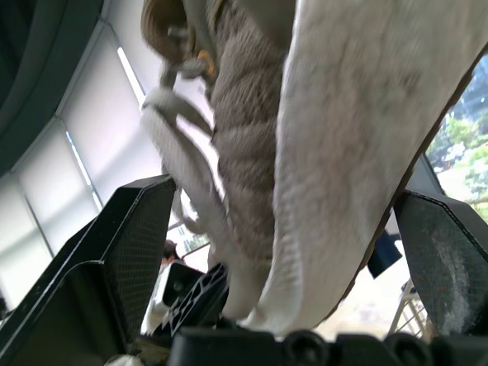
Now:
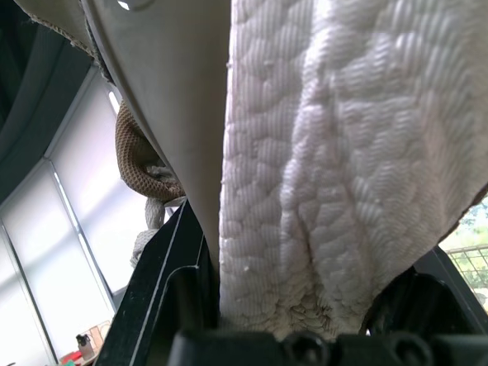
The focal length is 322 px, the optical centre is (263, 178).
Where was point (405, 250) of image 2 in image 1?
moved
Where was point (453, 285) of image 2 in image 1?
on the gripper
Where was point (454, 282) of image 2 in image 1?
on the gripper
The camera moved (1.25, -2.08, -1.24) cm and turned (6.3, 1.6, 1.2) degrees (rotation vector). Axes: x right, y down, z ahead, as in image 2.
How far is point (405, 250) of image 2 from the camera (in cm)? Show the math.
Same point in image 1: it moved, so can't triangulate
Estimated depth ≈ 6.0 cm
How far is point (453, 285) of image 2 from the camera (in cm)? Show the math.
Same point in image 1: it moves with the camera, so can't triangulate
Estimated depth ≈ 6.3 cm
